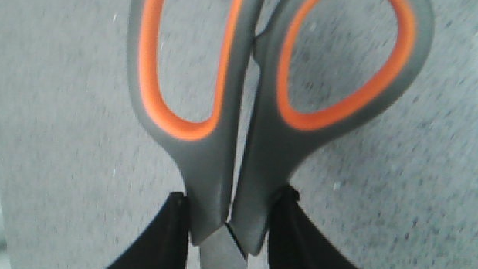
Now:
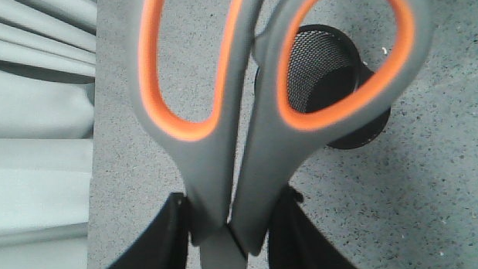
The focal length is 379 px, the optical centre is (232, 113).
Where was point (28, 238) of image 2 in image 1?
out of view
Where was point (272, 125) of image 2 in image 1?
moved
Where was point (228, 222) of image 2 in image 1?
moved
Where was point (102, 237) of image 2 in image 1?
[12, 131]
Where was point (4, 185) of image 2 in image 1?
out of view
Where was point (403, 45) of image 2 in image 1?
moved
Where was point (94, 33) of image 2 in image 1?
out of view
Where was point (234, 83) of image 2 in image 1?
moved
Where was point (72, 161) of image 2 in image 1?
out of view
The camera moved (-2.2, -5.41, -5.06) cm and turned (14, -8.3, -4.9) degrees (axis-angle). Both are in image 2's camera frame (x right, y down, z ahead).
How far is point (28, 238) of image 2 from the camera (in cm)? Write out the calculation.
In image 1: out of view, so can't triangulate
Depth by eye ≈ 50.3 cm
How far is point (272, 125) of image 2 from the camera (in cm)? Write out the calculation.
In image 1: it moved, so can't triangulate
Depth by eye ≈ 10.4 cm
